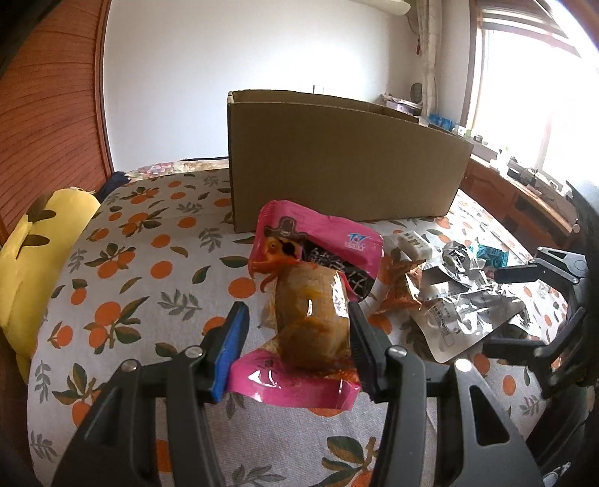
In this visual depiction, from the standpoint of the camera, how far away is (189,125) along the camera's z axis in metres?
1.546

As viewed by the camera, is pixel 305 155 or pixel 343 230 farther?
pixel 305 155

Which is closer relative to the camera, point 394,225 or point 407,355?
point 407,355

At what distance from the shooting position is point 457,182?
0.843ft

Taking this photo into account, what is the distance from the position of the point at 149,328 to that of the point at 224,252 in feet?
0.309

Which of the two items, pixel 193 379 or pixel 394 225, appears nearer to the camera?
pixel 193 379

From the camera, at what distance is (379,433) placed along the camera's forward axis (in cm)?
9.2

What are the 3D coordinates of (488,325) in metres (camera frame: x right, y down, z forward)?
(0.154, 0.062, 0.130)

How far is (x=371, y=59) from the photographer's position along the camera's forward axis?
1.511 m

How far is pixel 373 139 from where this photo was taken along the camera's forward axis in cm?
18.6

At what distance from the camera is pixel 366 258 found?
127 millimetres

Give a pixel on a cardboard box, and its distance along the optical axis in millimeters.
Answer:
(337,165), 196 millimeters

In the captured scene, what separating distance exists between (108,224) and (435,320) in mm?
349

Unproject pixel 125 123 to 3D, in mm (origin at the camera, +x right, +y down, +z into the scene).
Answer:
(-1445, -1048, 1295)

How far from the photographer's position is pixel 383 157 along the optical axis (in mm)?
202

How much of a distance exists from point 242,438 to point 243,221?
17.7 cm

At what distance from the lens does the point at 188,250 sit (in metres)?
0.194

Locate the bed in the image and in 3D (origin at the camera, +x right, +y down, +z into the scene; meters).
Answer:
[150,270], at (-0.128, 0.019, 0.169)

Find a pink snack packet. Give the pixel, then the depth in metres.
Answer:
(311,300), 0.098 metres

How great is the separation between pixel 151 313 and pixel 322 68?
212.8 cm
